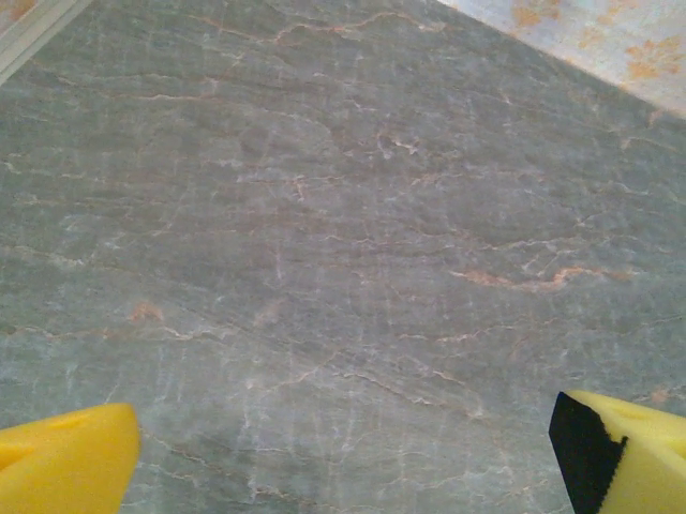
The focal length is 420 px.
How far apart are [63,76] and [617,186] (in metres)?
0.49

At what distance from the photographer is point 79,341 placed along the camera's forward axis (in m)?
0.24

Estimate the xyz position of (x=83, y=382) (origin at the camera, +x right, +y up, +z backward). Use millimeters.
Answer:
(-144, -71, -237)

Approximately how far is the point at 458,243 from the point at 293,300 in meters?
0.14

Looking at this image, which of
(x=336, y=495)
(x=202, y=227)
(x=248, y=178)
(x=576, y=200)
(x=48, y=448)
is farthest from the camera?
(x=576, y=200)

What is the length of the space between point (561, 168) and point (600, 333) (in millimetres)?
159

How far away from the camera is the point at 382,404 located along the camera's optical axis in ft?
0.89

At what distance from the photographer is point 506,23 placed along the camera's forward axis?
0.46 meters

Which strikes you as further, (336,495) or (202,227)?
(202,227)

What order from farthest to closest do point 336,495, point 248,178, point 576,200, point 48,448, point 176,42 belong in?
point 576,200
point 176,42
point 248,178
point 336,495
point 48,448

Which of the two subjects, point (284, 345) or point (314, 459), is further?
point (284, 345)

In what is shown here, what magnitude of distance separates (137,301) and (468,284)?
233 mm

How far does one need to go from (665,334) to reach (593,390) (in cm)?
9.7

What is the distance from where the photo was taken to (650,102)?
47.7cm

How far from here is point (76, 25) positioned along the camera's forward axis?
0.34 meters

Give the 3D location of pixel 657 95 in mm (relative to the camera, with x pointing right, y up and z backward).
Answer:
(362, 184, -473)

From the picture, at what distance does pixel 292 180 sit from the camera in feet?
1.06

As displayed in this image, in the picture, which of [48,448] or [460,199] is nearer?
[48,448]

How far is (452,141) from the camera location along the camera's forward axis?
37.8 cm

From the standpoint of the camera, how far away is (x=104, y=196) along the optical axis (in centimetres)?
28.3

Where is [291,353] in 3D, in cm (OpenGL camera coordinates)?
(-3.0, -6.1, -27.0)

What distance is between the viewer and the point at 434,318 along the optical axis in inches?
11.96

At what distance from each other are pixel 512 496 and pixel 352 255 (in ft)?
0.62
